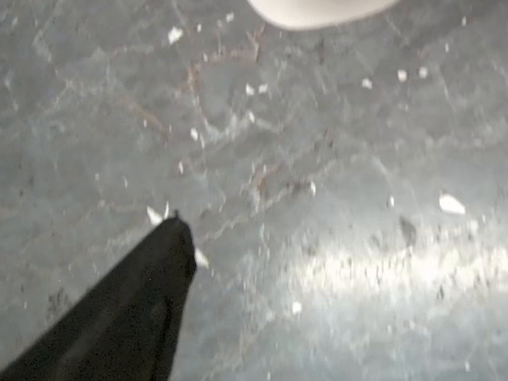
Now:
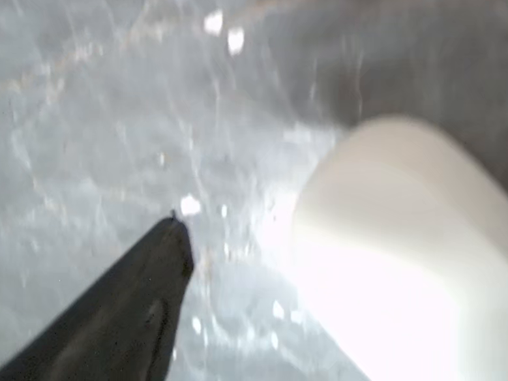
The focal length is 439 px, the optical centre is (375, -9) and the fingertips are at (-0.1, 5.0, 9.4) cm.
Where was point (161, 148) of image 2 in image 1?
out of view
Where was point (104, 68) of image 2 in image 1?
out of view
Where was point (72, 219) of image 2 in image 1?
[88, 89]
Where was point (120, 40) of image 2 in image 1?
out of view
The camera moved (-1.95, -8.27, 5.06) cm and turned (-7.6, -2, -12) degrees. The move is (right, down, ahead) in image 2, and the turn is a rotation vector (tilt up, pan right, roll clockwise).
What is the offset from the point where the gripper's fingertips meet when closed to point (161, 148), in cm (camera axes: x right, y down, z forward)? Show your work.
Same point in image 1: out of view, so can't triangulate
Depth by eye ≈ 12.9 cm
Right of the camera ≈ -6.3 cm
Down from the camera ≈ 4.3 cm
Offset = (right, down, depth) − fingertips = (-6.3, 4.3, 12.9) − (-0.1, 5.0, 9.4) = (-6.2, -0.7, 3.5) cm
Would the fingertips close on that exact spot? no
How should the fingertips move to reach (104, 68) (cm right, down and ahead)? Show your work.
Same point in image 1: out of view, so can't triangulate
Depth by eye ≈ 13.0 cm
Right of the camera ≈ -8.0 cm
Down from the camera ≈ 2.1 cm
Offset = (right, down, depth) − fingertips = (-8.0, 2.1, 13.0) − (-0.1, 5.0, 9.4) = (-7.9, -2.9, 3.6) cm
Would the fingertips close on that exact spot? no
